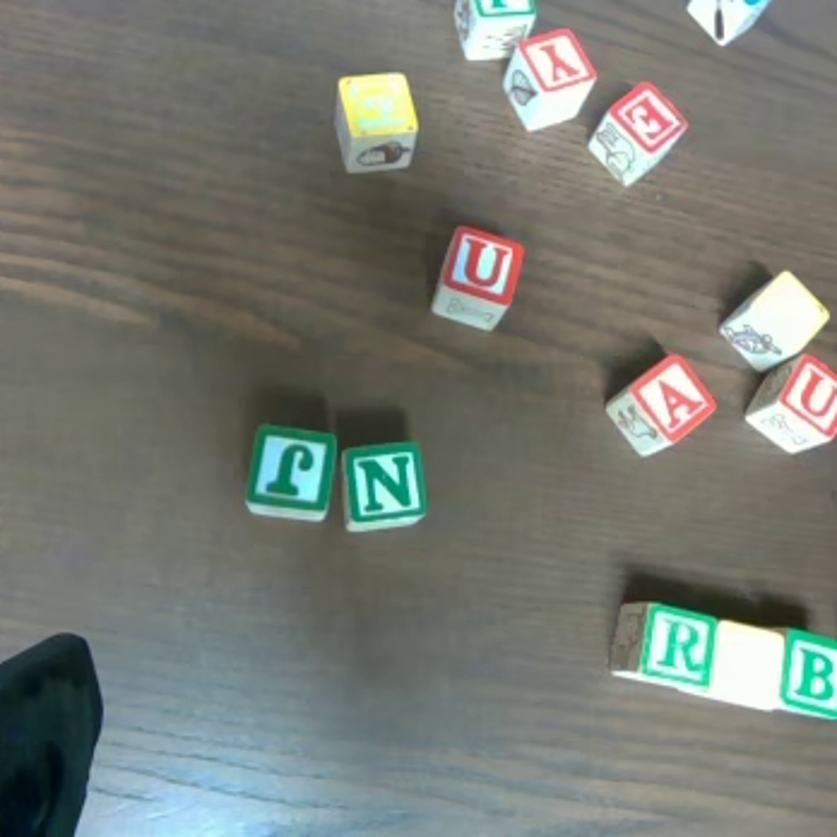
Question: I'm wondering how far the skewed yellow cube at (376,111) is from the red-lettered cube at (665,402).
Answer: ~17.7 centimetres

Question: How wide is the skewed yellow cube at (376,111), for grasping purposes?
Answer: ~3.5 centimetres

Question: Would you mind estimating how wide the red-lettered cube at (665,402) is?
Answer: ~3.9 centimetres

